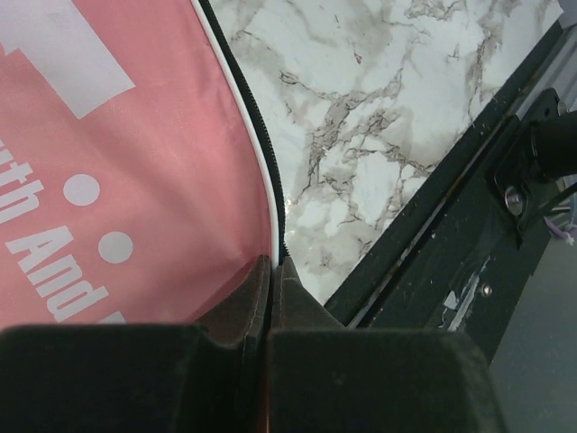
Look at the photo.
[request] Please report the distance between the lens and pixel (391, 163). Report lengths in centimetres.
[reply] 26.5 centimetres
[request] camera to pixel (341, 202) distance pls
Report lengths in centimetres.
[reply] 23.4 centimetres
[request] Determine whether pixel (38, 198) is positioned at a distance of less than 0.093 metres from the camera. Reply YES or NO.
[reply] NO
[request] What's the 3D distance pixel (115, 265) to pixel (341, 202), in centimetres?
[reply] 14.2 centimetres
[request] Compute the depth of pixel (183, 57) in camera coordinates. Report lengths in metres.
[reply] 0.151 metres
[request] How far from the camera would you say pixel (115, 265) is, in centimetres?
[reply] 14.3 centimetres
